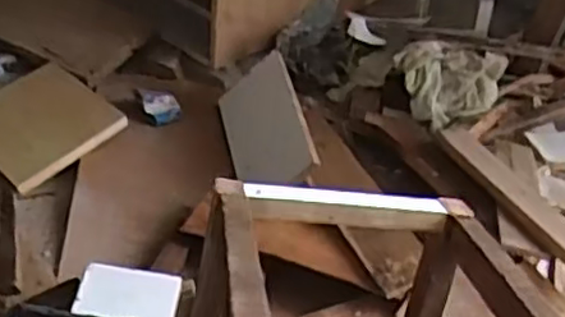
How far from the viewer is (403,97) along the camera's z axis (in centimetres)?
132.4

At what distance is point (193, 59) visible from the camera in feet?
4.647

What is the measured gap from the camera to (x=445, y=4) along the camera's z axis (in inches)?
71.40

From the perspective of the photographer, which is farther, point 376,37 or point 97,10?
point 97,10

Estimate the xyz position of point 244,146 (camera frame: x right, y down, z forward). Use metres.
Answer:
(-0.060, -0.019, 1.217)

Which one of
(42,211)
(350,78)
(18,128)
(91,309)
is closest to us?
(91,309)

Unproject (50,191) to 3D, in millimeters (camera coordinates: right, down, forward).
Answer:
(-339, 47, 1113)

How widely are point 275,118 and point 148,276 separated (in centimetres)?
37.4

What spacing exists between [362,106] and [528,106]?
278 millimetres

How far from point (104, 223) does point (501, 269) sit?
2.225 feet

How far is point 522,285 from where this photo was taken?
1.710 ft

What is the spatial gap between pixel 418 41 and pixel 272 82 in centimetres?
25.9

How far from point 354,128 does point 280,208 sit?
2.201 feet

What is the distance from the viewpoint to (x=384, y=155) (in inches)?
48.68

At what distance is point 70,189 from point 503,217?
2.007 ft

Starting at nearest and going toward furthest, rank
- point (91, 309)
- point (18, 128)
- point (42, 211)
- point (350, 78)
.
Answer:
point (91, 309) < point (42, 211) < point (18, 128) < point (350, 78)

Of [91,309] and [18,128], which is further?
[18,128]

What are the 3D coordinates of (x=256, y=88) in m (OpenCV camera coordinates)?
(-0.043, -0.113, 1.267)

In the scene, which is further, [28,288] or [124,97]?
[124,97]

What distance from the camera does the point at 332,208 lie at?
62.0 cm

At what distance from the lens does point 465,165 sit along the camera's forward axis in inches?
44.20

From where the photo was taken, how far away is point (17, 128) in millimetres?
1203

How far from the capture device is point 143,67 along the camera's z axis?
137.9 centimetres
